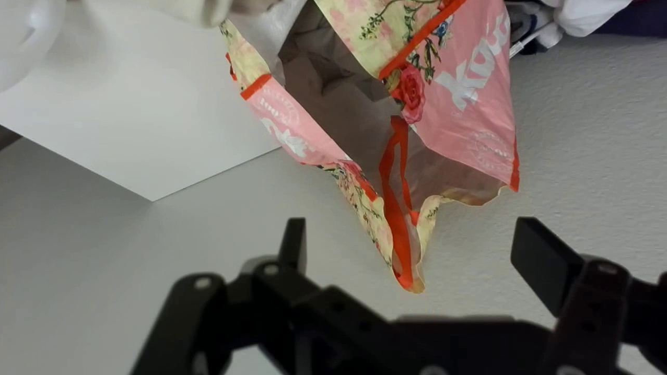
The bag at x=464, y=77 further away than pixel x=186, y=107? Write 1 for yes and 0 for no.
0
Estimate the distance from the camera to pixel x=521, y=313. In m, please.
About 0.521 metres.
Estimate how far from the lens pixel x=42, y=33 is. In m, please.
About 0.503 metres.
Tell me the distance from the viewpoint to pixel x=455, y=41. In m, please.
About 0.433 metres.
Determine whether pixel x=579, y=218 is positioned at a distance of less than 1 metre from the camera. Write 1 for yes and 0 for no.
1
